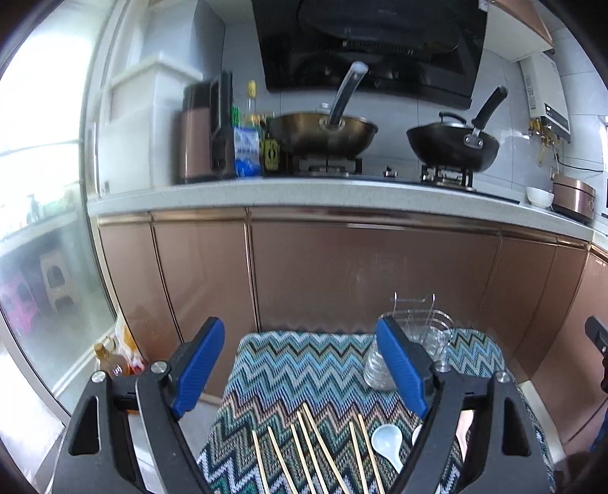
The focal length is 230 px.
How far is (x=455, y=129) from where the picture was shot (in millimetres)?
439

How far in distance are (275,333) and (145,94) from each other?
2.229 ft

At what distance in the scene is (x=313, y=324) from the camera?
52.3cm

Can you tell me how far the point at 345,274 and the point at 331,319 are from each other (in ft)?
0.389

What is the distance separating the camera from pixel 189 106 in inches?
16.41

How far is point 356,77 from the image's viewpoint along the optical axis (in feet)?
0.971

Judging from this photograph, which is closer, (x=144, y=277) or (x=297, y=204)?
(x=297, y=204)

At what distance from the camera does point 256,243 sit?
0.462 m

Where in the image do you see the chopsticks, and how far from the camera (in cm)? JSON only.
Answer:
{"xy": [301, 452], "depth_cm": 25.1}

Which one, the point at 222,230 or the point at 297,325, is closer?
the point at 222,230

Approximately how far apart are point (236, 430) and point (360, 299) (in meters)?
0.354

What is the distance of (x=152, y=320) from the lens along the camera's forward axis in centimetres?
60.2

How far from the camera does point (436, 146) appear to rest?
1.711 feet

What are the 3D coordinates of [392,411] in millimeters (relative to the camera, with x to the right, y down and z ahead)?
(155, 264, 311)

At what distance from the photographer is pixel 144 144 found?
0.408m

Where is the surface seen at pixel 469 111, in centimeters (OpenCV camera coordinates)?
(78.1, -67.0, 71.6)

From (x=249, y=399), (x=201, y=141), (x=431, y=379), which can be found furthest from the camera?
(x=201, y=141)

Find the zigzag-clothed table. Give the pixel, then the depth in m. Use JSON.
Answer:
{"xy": [304, 365], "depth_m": 0.428}

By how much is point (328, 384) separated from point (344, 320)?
16.4cm
